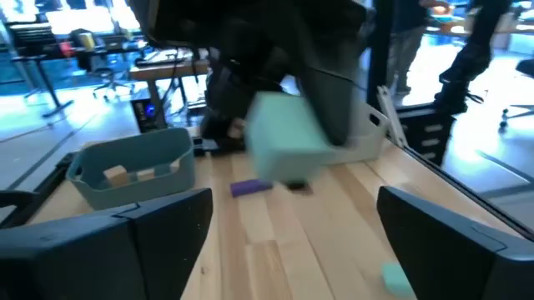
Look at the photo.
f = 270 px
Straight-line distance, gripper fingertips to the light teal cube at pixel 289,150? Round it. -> 2 centimeters
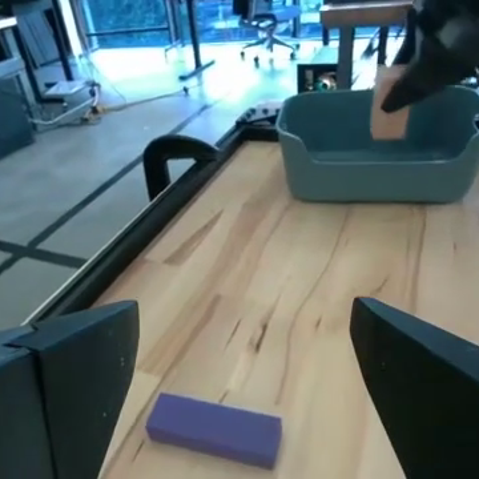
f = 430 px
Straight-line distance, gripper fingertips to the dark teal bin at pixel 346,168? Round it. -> 35 centimeters
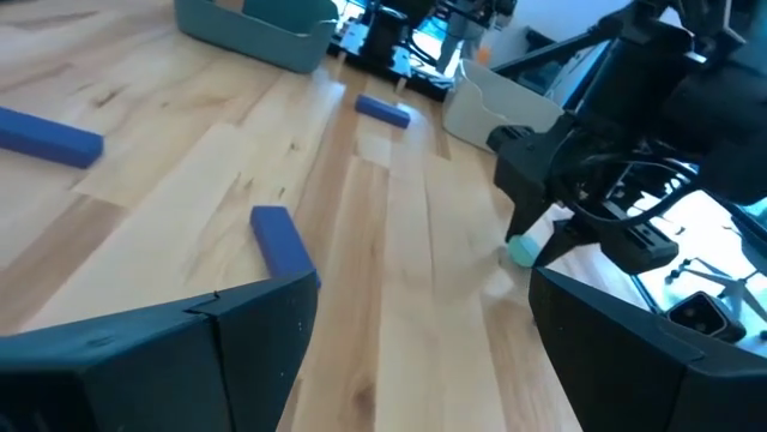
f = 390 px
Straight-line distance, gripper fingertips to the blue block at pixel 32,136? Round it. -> 28 centimeters
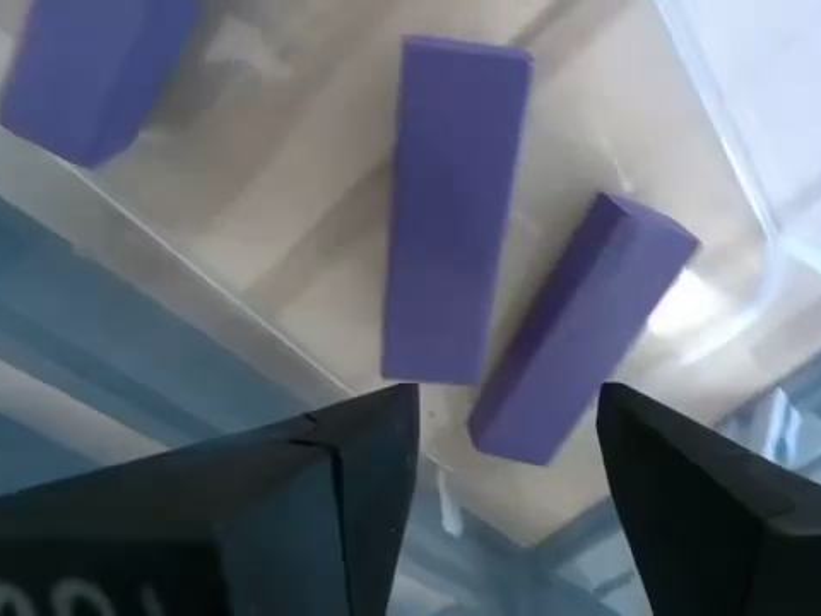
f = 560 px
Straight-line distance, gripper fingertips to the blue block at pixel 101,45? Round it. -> 9 centimeters
